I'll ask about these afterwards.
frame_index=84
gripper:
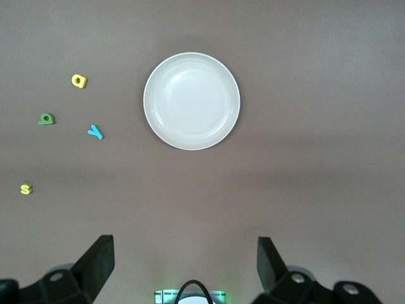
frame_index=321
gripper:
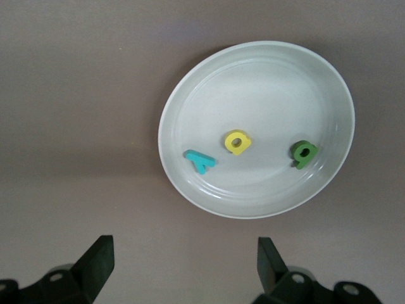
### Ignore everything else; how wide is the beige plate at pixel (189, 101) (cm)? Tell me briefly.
Something like 19.6 centimetres.

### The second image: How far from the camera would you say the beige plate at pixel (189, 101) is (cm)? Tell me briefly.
Maybe 24.3 centimetres.

